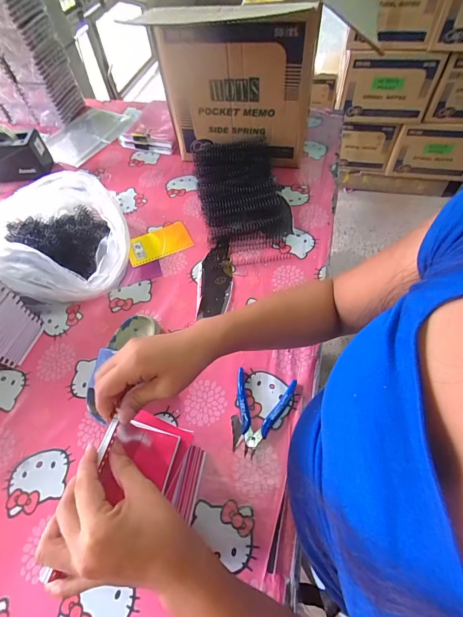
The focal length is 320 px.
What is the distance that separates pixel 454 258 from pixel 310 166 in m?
0.637

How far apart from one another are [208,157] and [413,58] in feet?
4.349

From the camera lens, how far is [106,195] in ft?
2.166

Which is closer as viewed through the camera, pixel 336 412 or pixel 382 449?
pixel 382 449

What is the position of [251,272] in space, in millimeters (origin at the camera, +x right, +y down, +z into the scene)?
(39, -68, 610)

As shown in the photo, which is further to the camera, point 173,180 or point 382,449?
point 173,180

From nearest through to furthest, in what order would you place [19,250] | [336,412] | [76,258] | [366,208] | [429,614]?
[429,614] → [336,412] → [19,250] → [76,258] → [366,208]

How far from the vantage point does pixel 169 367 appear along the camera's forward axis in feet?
0.992

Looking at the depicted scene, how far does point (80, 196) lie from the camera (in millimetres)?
677

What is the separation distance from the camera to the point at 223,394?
48.8 cm

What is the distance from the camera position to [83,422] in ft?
1.577

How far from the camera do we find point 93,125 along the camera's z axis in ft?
3.335

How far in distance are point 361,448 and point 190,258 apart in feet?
1.631

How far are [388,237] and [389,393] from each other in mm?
1726

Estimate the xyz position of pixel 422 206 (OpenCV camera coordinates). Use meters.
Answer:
(1.061, -0.570, 1.794)

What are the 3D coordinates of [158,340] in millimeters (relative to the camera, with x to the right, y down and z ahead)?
(-71, 31, 312)

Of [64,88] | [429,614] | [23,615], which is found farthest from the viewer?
[64,88]

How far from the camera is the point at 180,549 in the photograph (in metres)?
0.252

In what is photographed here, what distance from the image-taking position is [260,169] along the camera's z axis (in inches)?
27.82

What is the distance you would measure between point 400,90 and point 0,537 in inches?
80.53

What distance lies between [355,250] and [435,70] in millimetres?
822

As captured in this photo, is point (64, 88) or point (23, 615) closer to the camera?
point (23, 615)

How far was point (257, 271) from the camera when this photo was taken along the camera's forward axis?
610 millimetres
